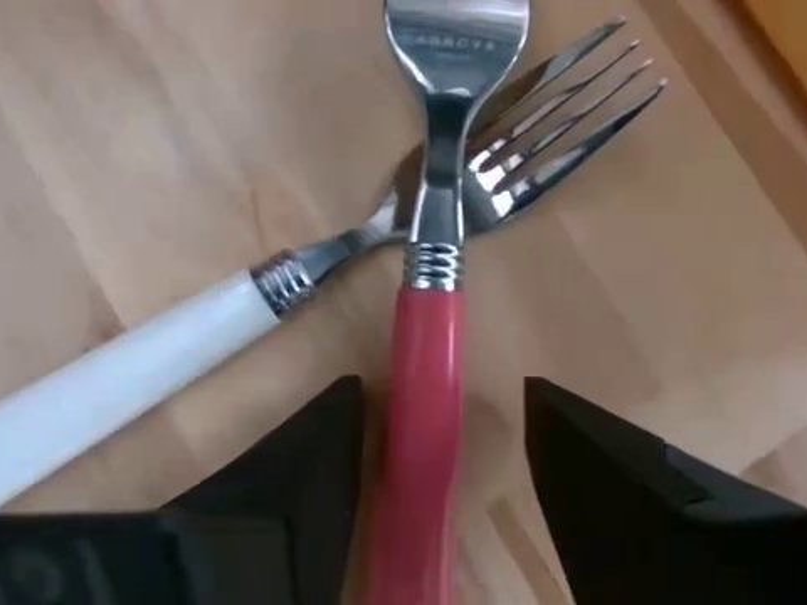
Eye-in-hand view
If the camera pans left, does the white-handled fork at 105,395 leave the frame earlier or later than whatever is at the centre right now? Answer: Later.
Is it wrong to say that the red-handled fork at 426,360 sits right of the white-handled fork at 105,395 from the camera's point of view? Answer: No.
